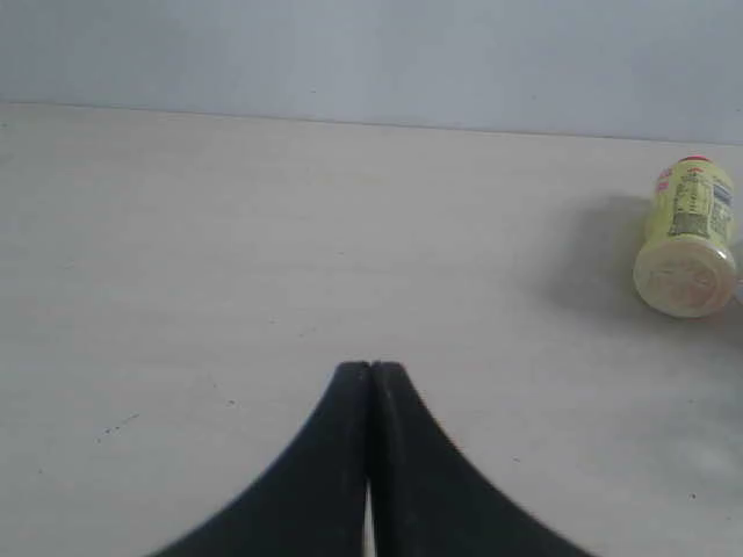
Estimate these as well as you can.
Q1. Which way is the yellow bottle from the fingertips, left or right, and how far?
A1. right: 21.4 centimeters

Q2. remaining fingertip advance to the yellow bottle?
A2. 26.5 centimeters

